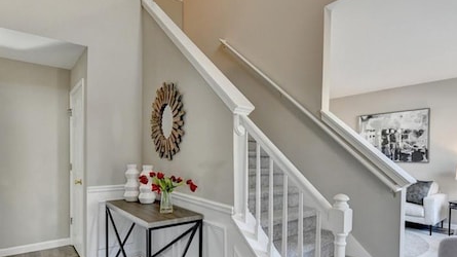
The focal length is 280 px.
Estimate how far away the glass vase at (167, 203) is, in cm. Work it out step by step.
Edge pixels: (166, 191), (166, 213)
Actual size ≈ 18.5 cm
Size in pixels = 213 - 191 = 22 px
Depth = focal length · actual size / size in pixels = 280 · 18.5 / 22 = 235.5 cm
